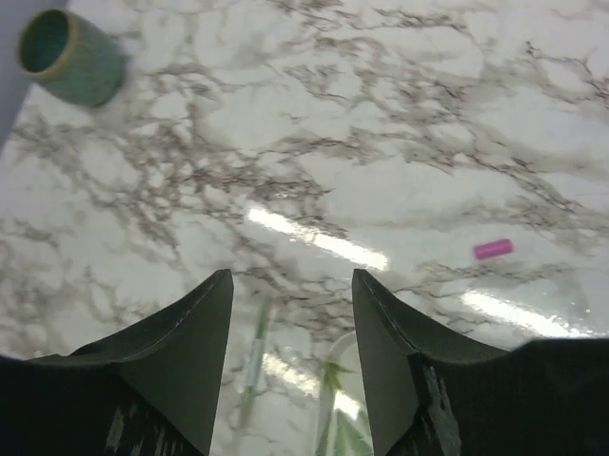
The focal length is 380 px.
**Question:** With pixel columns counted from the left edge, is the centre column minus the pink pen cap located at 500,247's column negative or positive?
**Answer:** Negative.

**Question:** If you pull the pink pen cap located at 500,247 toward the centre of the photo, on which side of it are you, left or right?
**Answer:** Left.

